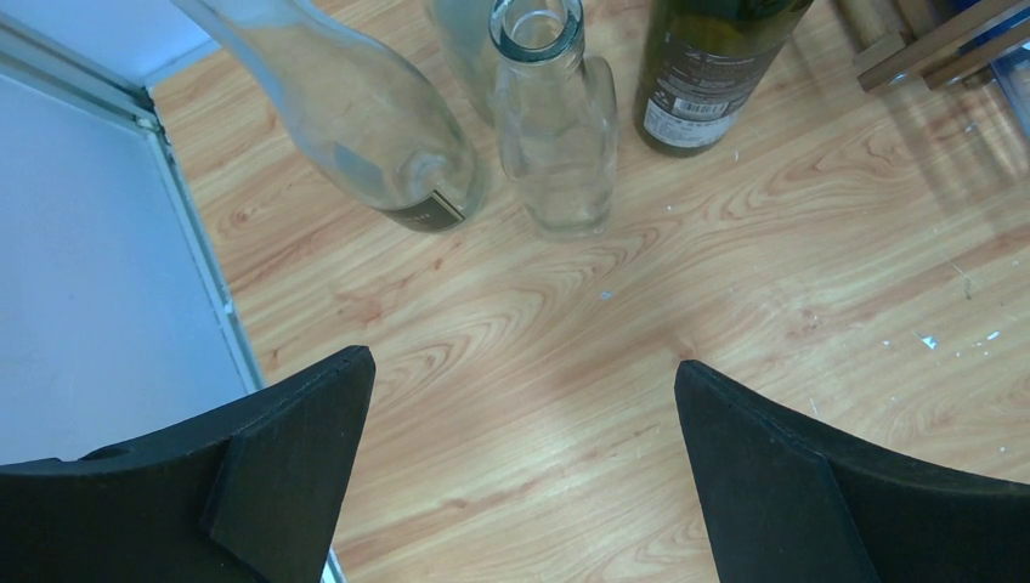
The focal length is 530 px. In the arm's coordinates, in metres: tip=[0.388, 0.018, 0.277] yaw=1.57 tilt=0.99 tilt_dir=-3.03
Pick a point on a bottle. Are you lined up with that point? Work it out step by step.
Bottle: pixel (369, 122)
Where the gripper would land, going straight down: (578, 358)
Error right in the image: about -0.091 m
Error up in the image: about 0.112 m
Image right, in the arm's axes = (cos(yaw), sin(yaw)) = (cos(1.57), sin(1.57)) = (0.001, 1.000)
Image up, in the arm's axes = (-sin(yaw), cos(yaw)) = (-1.000, 0.001)
Move = error right * image right + error up * image up = -0.091 * (0.001, 1.000) + 0.112 * (-1.000, 0.001) = (-0.112, -0.091) m
Goal = tip + move = (0.388, 0.018) + (-0.112, -0.091) = (0.276, -0.073) m
Length of the move = sqrt((-0.112)^2 + (-0.091)^2) = 0.144 m
Lined up (within 0.02 m)? 0.144 >= 0.02, so no
